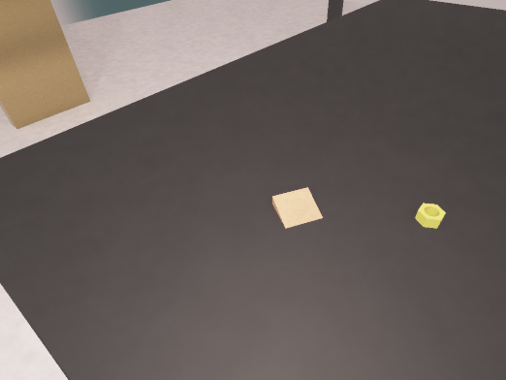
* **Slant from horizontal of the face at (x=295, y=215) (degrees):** 16
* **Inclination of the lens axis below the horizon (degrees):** 40
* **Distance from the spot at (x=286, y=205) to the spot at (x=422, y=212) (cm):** 19
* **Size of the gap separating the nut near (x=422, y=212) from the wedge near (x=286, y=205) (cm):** 13
